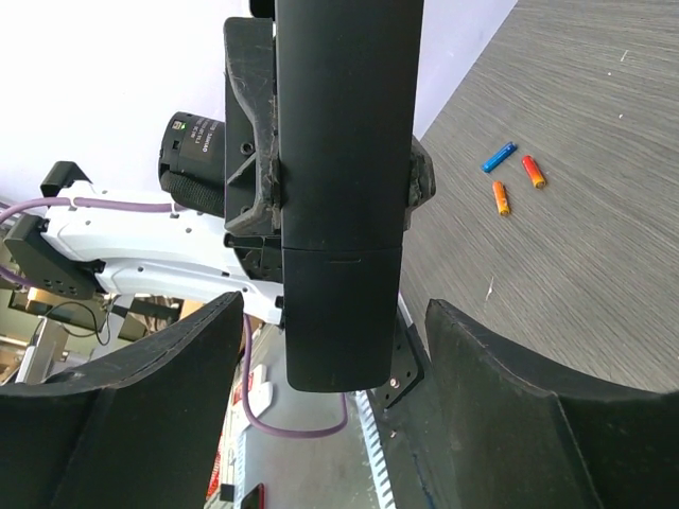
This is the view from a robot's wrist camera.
Between pixel <482, 457> and pixel <423, 221>, which is nearer the lens? Reply in plain English. -> pixel <482, 457>
Distance of pixel <202, 58> from the lens? Round it. Reply in plain English. -> Pixel <202, 58> sits about 23 inches away.
Let me know whether pixel <584, 288> is farther from the camera than 30 inches. (Y/N) -> N.
distance camera pixel <190, 211>
Round it. Reply in plain English. -> I'd say 14 inches.
Tell me the distance from the viewpoint to pixel <310, 177>. Round it. Reply in plain English. -> 5 inches, roughly.
So how far away from us is pixel <586, 266> in this picture? Round it. Reply in plain English. -> Estimated at 13 inches.
how far is it pixel <482, 457> to pixel <202, 58>
Round it. Reply in plain English. -> 25 inches or so.
